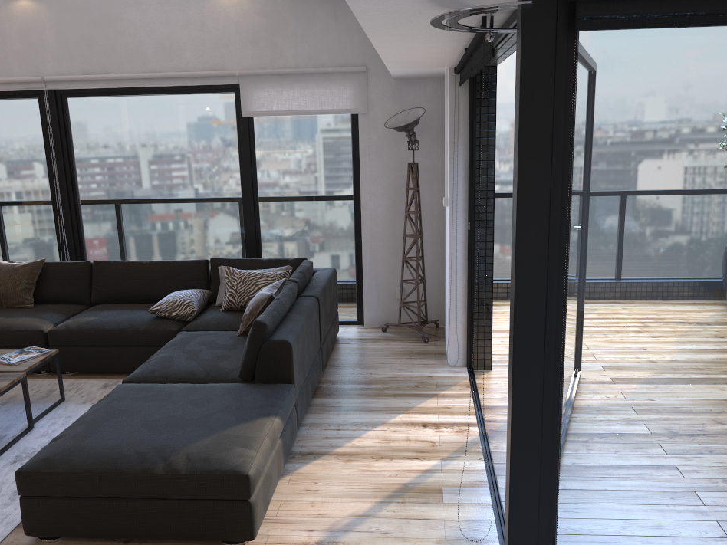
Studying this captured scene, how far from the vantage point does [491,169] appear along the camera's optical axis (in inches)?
179

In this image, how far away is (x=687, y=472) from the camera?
2213 mm

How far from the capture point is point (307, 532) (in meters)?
2.90

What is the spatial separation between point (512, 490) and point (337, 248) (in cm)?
380

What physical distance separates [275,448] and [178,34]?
373cm

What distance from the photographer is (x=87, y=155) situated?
5870 millimetres

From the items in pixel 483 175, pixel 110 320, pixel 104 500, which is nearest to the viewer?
pixel 104 500

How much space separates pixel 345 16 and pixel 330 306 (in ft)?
7.45

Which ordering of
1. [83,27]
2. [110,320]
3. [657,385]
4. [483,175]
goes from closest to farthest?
[657,385]
[483,175]
[110,320]
[83,27]

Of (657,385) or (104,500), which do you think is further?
(104,500)

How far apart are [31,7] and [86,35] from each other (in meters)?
0.48

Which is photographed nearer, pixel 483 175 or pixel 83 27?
pixel 483 175

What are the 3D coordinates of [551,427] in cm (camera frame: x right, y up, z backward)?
(61, -50, -218)

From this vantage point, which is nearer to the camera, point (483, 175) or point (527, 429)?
point (527, 429)

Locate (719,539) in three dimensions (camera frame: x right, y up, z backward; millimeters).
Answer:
(1200, -899, -2254)

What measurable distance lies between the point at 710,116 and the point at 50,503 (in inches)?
112

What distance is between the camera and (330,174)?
573 cm

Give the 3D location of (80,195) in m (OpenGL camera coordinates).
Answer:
(-2.45, 0.66, -5.95)

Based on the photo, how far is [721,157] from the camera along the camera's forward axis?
200cm

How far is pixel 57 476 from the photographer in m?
2.79

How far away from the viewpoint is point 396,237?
571 centimetres

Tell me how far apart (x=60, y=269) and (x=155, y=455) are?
10.5ft

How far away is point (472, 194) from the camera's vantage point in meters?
4.60
